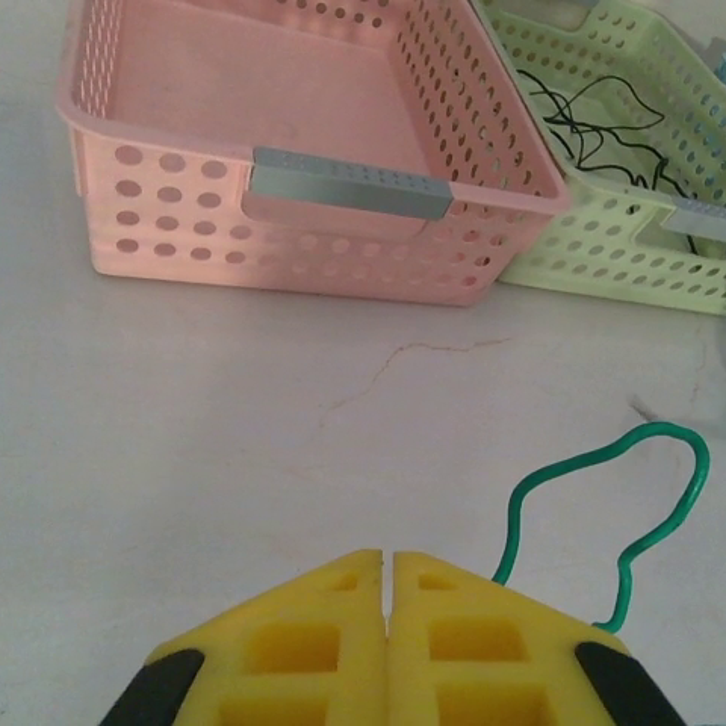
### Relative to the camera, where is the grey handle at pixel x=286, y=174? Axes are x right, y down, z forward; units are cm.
(-3.4, -6.7, 21.3)

